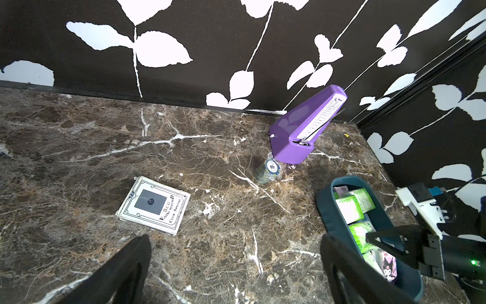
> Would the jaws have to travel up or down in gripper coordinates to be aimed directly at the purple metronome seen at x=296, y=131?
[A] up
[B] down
[B] down
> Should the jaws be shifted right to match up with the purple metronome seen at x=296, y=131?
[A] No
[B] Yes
[B] Yes
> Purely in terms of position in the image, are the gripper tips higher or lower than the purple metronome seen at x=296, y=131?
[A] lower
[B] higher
[A] lower
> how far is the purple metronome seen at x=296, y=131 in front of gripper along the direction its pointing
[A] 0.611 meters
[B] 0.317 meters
[B] 0.317 meters
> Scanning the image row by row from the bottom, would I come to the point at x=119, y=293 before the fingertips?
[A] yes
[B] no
[A] yes
